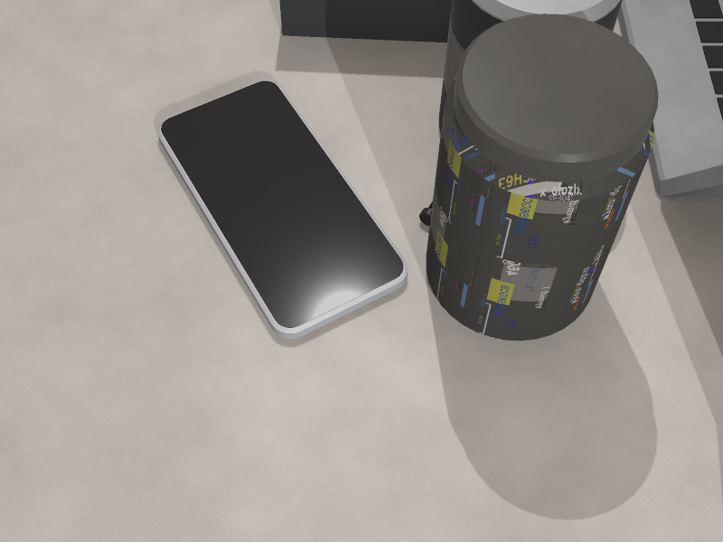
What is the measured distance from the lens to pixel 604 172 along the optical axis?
0.343m

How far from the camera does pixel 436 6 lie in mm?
522

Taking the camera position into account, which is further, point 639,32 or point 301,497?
point 639,32

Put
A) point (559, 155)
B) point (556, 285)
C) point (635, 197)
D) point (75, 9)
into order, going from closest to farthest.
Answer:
point (559, 155) → point (556, 285) → point (635, 197) → point (75, 9)

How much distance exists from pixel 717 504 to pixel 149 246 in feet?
0.922

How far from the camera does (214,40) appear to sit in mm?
544

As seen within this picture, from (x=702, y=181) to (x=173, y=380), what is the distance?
0.249 meters

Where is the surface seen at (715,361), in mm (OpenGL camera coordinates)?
(160, -41, -437)

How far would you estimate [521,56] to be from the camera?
0.358 metres

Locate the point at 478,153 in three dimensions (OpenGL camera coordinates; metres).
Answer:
(0.043, 0.043, -0.353)

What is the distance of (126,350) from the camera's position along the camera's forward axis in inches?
17.20

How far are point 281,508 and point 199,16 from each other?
295mm

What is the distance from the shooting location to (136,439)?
1.358 feet

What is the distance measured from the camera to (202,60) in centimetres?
53.5

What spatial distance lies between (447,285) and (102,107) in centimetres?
21.9

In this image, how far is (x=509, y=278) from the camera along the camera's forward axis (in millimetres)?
393

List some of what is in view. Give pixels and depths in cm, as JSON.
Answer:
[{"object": "jar", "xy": [536, 172], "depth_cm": 34.0}]

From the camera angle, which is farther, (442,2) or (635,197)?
(442,2)
